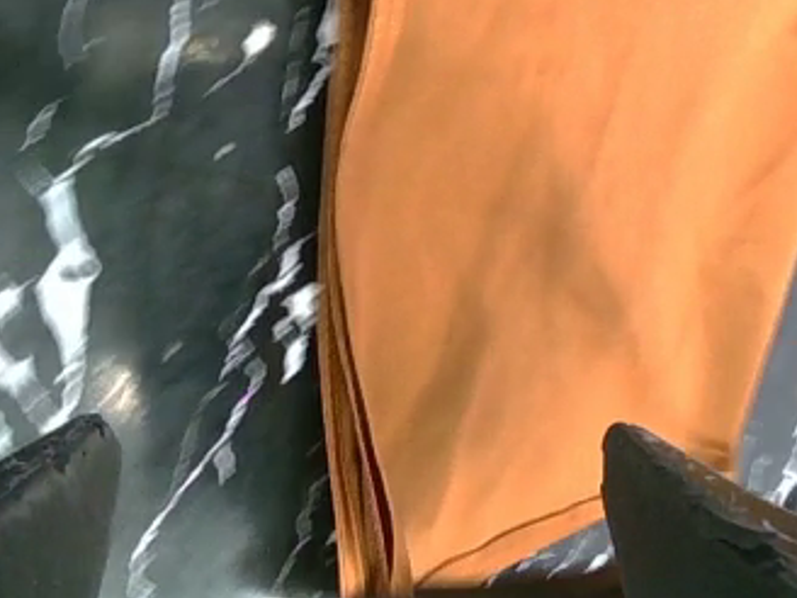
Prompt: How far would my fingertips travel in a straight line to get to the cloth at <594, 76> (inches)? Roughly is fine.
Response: about 7in

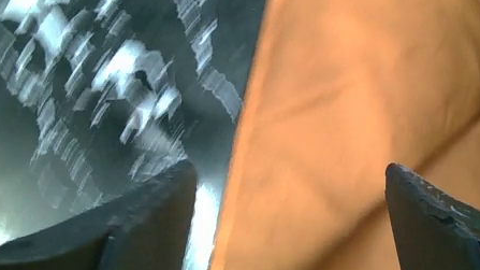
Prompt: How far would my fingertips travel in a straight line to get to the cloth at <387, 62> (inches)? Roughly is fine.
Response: about 7in

